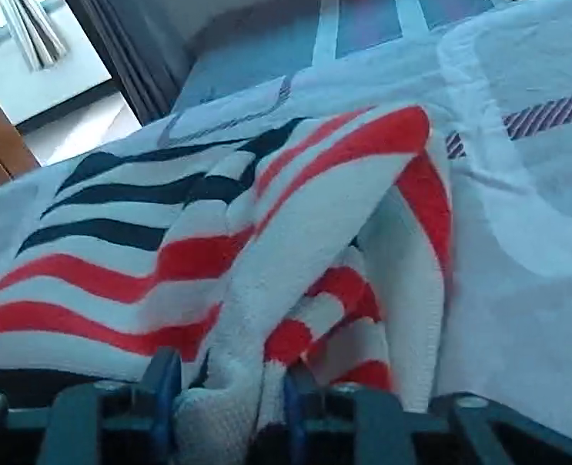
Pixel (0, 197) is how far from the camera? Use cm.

approx. 49 cm

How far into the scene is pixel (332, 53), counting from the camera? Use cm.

approx. 118 cm

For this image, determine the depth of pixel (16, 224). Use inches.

approx. 17 in

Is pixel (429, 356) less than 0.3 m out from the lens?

yep

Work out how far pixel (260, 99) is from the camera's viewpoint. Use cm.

approx. 42 cm

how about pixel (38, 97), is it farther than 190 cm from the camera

yep

